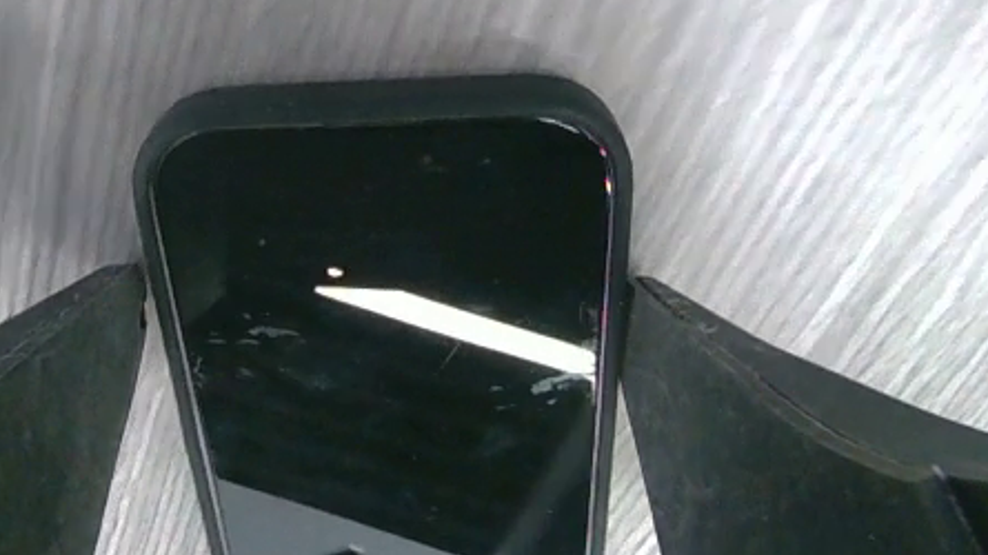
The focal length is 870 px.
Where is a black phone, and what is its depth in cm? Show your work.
Position in the image: (387, 420)
Edge pixels: (198, 418), (596, 418)
Size in the image = 596 - 198 = 398 px
Physical size ≈ 6.9 cm
Depth = focal length · physical size / size in the image = 870 · 6.9 / 398 = 15.1 cm
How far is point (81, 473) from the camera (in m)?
0.122
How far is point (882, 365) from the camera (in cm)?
15.7
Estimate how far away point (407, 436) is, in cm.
15.2
